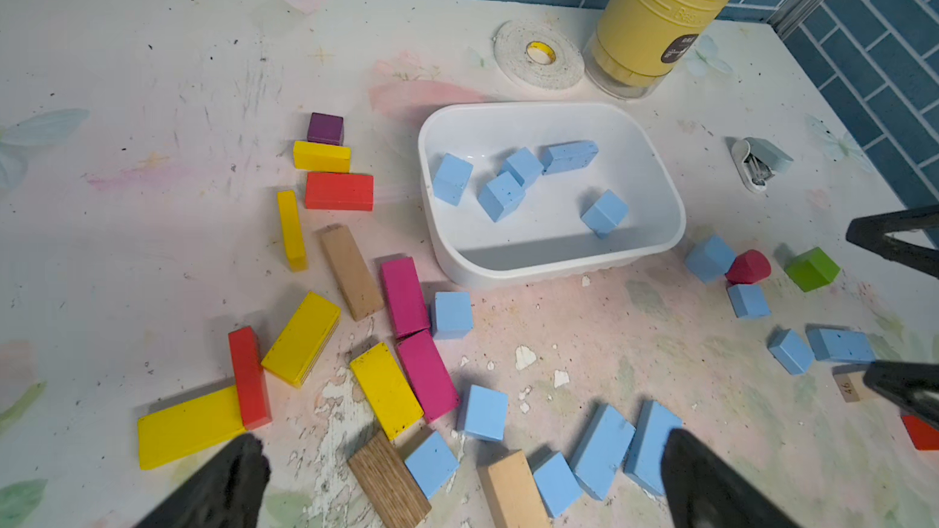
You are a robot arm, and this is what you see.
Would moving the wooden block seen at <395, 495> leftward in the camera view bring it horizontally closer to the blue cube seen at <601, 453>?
no
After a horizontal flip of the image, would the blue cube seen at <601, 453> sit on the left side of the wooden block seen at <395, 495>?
yes
